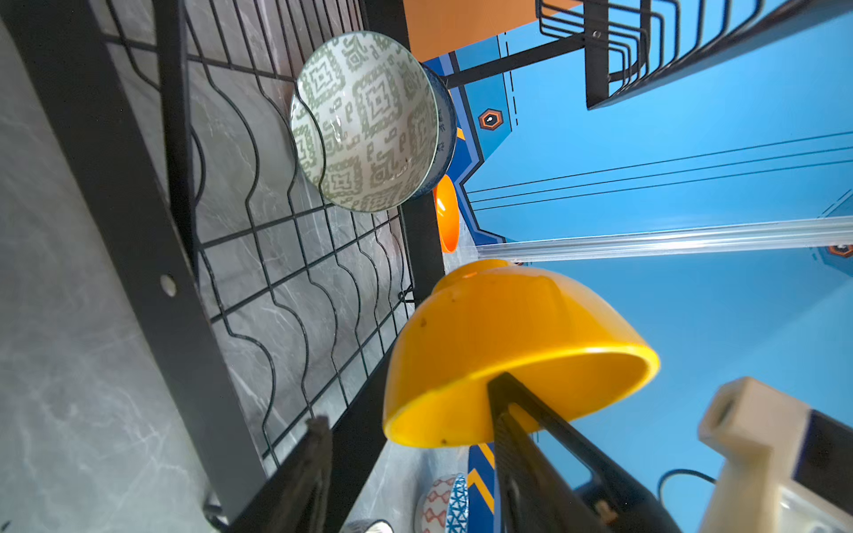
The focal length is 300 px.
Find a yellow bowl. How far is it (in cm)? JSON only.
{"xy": [504, 317], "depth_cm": 9.7}
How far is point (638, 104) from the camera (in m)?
0.499
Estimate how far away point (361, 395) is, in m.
0.276
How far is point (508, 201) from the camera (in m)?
0.753
